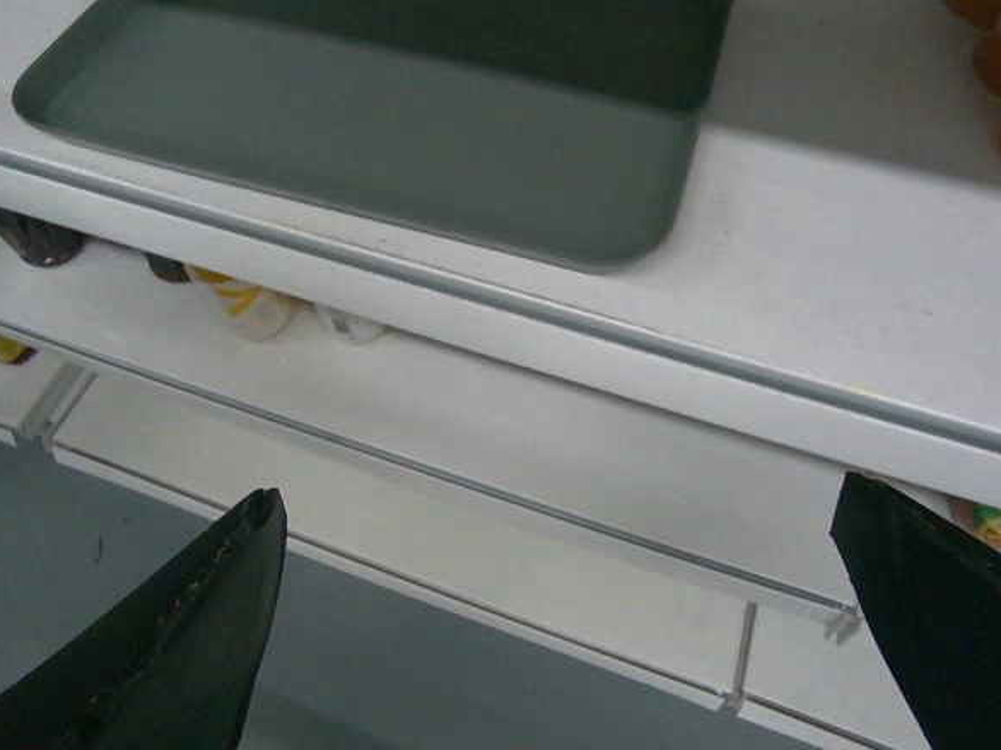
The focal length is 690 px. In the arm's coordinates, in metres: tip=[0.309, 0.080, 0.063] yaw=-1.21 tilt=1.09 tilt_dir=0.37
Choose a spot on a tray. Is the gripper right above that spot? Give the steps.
Tray: pixel (398, 84)
Spot straight below the gripper: (532, 667)
Offset right in the picture ≈ -0.071 m
Offset up in the picture ≈ 0.297 m
Picture right, in the arm's axes = (cos(yaw), sin(yaw)) = (cos(-1.21), sin(-1.21)) = (0.353, -0.936)
Picture up, in the arm's axes = (-sin(yaw), cos(yaw)) = (0.936, 0.353)
Move = offset right × picture right + offset up × picture up = -0.071 × (0.353, -0.936) + 0.297 × (0.936, 0.353) = (0.253, 0.171) m
Goal = tip + move = (0.309, 0.080) + (0.253, 0.171) = (0.562, 0.251) m
Distance to move = √(0.253² + 0.171²) = 0.305 m
Lined up (within 0.02 m)? 0.305 ≥ 0.02, so no
